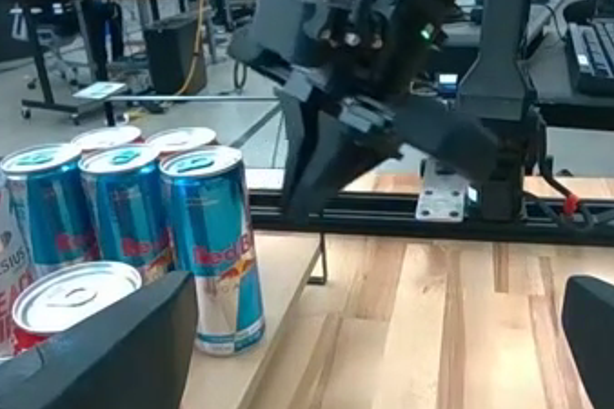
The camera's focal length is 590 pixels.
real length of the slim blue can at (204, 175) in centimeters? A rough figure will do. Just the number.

14

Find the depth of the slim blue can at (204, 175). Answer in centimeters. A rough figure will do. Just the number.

36

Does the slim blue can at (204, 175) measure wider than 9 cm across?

No

